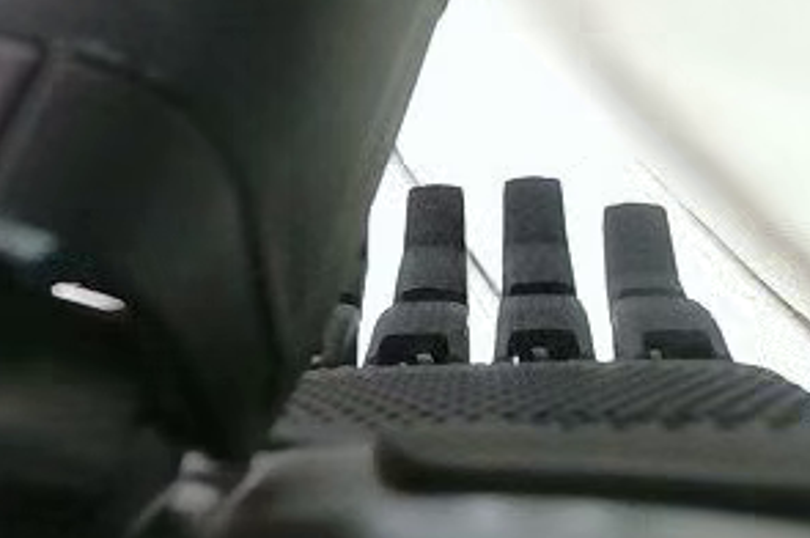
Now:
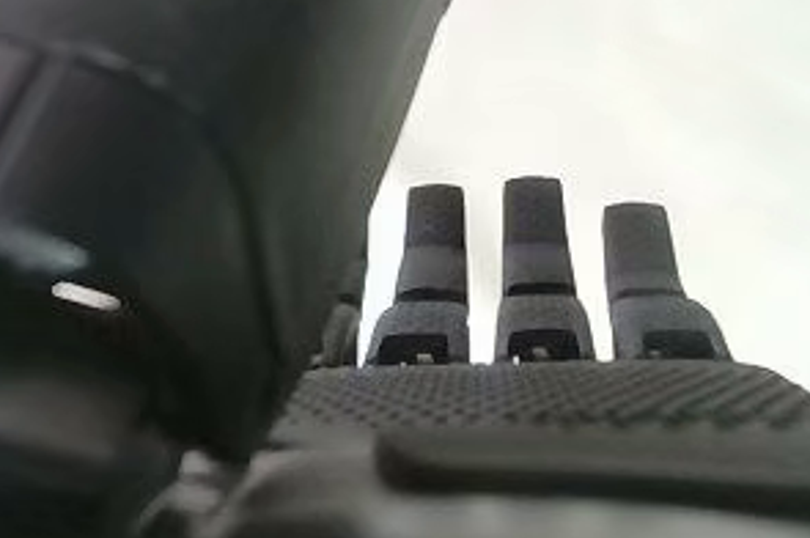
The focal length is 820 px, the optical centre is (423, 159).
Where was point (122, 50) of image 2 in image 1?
on the gripper
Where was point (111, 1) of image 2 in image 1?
on the gripper
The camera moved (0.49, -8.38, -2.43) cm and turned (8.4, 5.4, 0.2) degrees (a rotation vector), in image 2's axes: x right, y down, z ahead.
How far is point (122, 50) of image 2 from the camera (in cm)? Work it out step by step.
Same point in image 1: it moves with the camera, so can't triangulate
Depth by eye ≈ 5.1 cm
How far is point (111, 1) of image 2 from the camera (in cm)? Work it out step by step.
Same point in image 1: it moves with the camera, so can't triangulate
Depth by eye ≈ 5.2 cm
